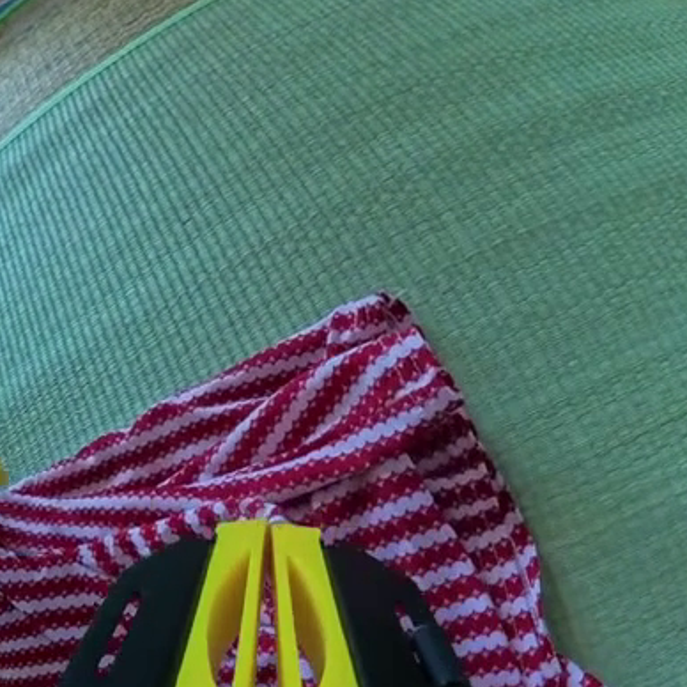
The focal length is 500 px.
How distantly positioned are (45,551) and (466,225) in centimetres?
36.2

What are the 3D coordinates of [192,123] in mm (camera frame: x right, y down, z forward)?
(-119, -198, 418)

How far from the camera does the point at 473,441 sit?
0.908ft

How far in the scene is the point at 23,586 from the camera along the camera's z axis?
0.27 meters

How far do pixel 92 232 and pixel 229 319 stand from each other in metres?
0.17

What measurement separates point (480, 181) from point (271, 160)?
0.15 m

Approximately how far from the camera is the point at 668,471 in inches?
10.17

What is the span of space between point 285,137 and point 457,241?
0.519 ft

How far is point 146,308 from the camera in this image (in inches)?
14.20

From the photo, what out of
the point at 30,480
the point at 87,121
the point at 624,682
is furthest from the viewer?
the point at 87,121

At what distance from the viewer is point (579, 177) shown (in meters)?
0.33

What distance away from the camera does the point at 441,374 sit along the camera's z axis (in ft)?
0.82

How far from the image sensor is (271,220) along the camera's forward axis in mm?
364

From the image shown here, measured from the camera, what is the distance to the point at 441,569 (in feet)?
0.80

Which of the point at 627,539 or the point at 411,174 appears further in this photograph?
the point at 411,174

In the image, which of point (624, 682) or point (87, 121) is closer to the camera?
point (624, 682)

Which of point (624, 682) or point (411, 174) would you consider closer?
point (624, 682)

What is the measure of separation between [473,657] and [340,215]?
0.952 ft

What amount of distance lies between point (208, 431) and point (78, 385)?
12.8 cm

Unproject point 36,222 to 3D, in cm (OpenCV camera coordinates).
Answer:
(-27.4, -13.5, 42.3)

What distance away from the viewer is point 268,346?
33.0 cm

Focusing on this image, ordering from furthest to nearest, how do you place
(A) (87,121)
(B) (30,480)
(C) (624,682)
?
(A) (87,121), (B) (30,480), (C) (624,682)

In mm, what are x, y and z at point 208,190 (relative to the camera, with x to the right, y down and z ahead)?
(-99, -124, 387)
